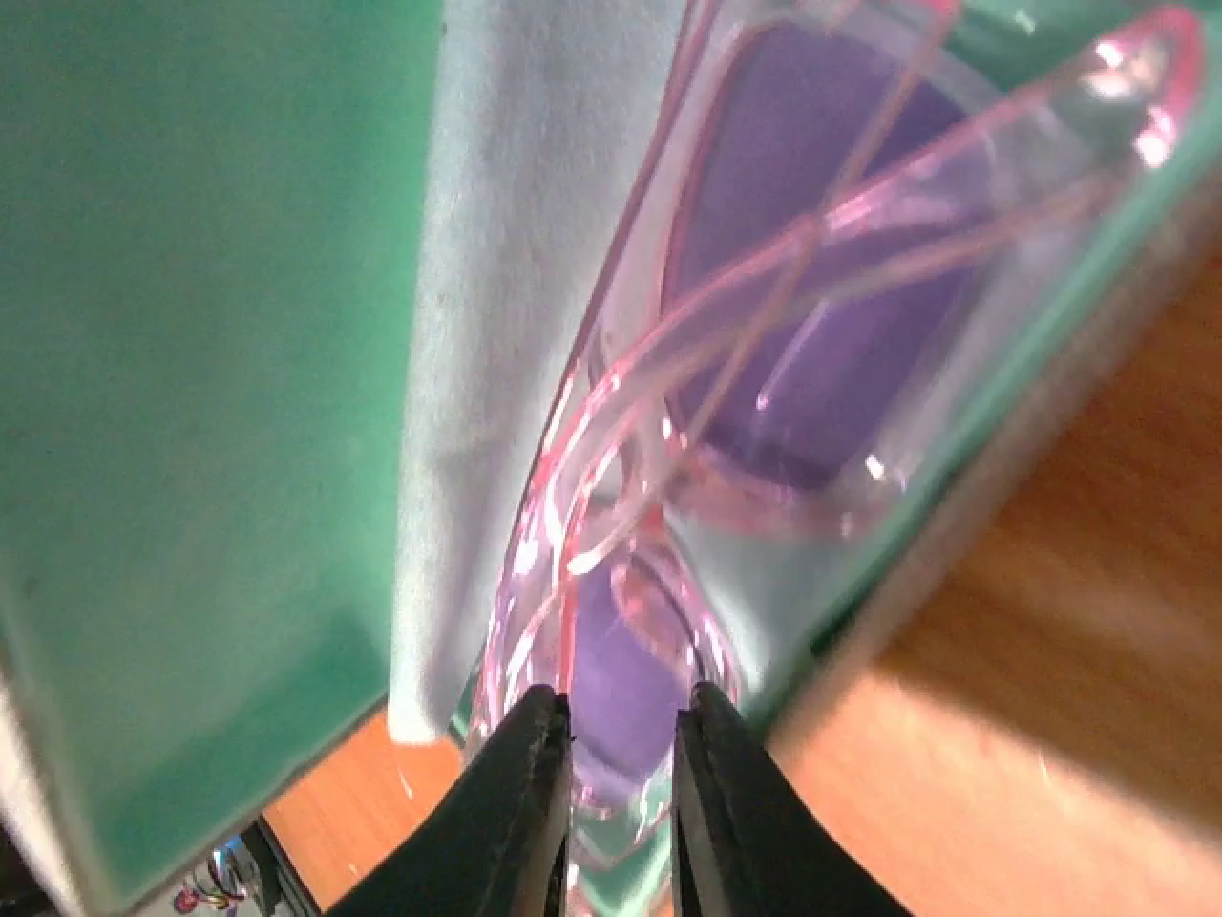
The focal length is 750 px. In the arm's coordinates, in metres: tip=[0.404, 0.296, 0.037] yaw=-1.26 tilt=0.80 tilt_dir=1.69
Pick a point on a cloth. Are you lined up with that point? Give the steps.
Cloth: at (506, 325)
Spot straight below the gripper: (699, 660)
Gap right in the picture ≈ -0.028 m
Gap up in the picture ≈ 0.046 m
Picture right, in the arm's axes = (cos(yaw), sin(yaw)) = (cos(-1.26), sin(-1.26)) = (0.306, -0.952)
Picture up, in the arm's axes = (-sin(yaw), cos(yaw)) = (0.952, 0.306)
Move = gap right · picture right + gap up · picture up = -0.028 · (0.306, -0.952) + 0.046 · (0.952, 0.306) = (0.035, 0.041) m
New position = tip + move = (0.404, 0.296) + (0.035, 0.041) = (0.439, 0.337) m
Length of the move = √(0.035² + 0.041²) = 0.054 m
Lined up (within 0.02 m)? 0.054 ≥ 0.02, so no
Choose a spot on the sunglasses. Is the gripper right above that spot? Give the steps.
Sunglasses: at (802, 365)
Spot straight below the gripper: (699, 660)
Gap right in the picture ≈ 0.012 m
Gap up in the picture ≈ 0.044 m
Picture right, in the arm's axes = (cos(yaw), sin(yaw)) = (cos(-1.26), sin(-1.26)) = (0.306, -0.952)
Picture up, in the arm's axes = (-sin(yaw), cos(yaw)) = (0.952, 0.306)
Move = gap right · picture right + gap up · picture up = 0.012 · (0.306, -0.952) + 0.044 · (0.952, 0.306) = (0.046, 0.002) m
New position = tip + move = (0.404, 0.296) + (0.046, 0.002) = (0.450, 0.298) m
Length of the move = √(0.046² + 0.002²) = 0.046 m
Lined up (within 0.02 m)? 0.046 ≥ 0.02, so no
